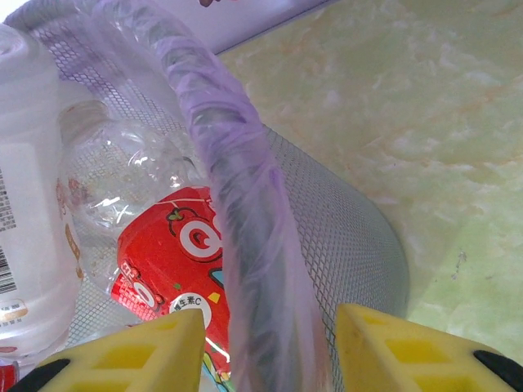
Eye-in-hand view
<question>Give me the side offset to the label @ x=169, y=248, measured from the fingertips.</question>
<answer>4.1 cm to the left</answer>
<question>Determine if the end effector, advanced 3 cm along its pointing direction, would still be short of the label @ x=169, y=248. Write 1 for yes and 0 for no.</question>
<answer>1</answer>
